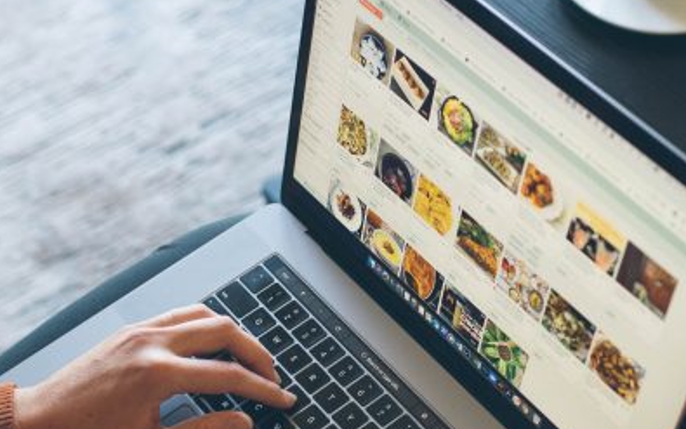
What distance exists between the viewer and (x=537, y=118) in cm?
86

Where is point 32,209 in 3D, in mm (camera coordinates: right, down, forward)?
(-476, -8, 1987)

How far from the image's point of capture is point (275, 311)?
1085 millimetres

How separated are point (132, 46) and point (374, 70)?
1266 millimetres

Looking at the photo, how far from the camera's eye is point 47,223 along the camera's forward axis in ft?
6.46

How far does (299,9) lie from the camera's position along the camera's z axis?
2.20 metres

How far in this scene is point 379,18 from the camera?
0.95 metres

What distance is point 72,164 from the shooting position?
2.04m

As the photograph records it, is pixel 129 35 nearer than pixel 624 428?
No

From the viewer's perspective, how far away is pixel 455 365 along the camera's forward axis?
1018 millimetres

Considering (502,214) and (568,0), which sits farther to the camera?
(568,0)

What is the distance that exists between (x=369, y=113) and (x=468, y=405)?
24cm

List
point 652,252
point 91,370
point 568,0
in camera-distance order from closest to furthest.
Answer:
point 652,252
point 91,370
point 568,0

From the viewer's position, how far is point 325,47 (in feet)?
3.35

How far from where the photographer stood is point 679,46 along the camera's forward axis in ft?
3.77

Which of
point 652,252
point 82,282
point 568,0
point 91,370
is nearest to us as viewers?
point 652,252

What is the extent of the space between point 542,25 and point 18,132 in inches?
45.0

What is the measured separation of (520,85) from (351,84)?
182 mm

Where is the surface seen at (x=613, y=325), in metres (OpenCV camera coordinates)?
(0.18, 0.07, 0.86)

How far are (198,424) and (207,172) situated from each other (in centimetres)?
107

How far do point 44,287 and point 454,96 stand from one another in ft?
3.69

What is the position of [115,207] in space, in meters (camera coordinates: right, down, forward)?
(-0.35, -0.01, 1.99)
